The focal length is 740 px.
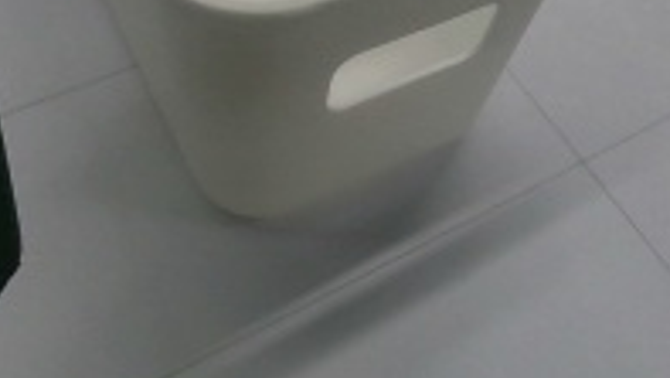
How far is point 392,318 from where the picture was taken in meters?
0.196

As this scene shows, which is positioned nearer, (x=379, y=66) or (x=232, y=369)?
(x=232, y=369)

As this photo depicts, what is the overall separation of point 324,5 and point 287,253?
0.309ft

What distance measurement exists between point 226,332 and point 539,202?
0.317 ft

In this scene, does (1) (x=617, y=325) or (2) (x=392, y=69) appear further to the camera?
(2) (x=392, y=69)

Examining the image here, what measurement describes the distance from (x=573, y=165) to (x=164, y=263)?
0.123 m

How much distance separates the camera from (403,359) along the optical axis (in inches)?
7.50

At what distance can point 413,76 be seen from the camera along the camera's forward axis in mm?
167

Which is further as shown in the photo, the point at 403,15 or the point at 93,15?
the point at 93,15

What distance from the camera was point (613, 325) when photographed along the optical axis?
19.9 centimetres

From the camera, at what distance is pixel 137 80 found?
0.739 ft

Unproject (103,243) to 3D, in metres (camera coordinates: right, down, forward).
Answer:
(-0.063, 0.015, 0.199)

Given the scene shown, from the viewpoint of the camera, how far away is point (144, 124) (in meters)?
0.218

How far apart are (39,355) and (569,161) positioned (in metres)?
0.158

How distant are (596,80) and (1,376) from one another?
0.636 ft

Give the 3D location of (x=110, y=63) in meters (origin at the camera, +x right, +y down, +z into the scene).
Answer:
(-0.070, -0.039, 0.228)

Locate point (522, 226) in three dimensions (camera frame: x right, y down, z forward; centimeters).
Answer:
(5.3, 1.1, 21.2)

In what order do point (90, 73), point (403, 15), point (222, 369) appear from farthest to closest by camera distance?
point (90, 73) > point (222, 369) > point (403, 15)

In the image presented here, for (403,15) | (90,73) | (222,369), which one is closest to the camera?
(403,15)

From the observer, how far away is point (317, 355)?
0.189 meters

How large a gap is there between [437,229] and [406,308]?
2.5 cm

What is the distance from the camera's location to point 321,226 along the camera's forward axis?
0.678 ft

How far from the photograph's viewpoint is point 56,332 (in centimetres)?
18.7
